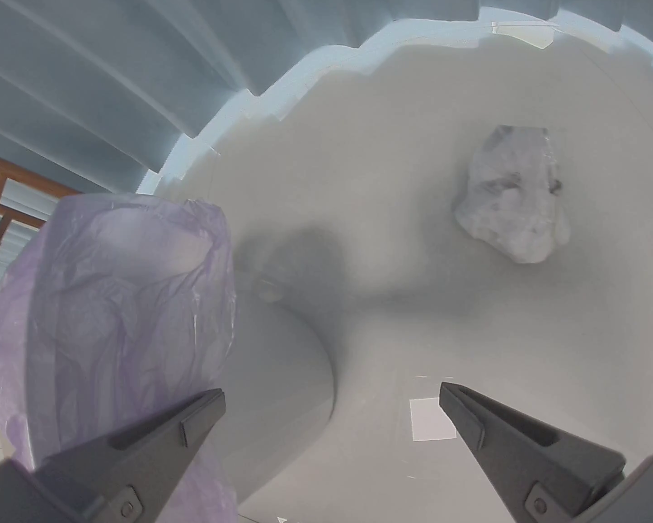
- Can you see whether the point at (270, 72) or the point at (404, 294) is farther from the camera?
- the point at (270, 72)
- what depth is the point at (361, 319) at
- ~9.3in
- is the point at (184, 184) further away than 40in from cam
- nope
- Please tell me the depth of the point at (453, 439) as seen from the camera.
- ~6.3in
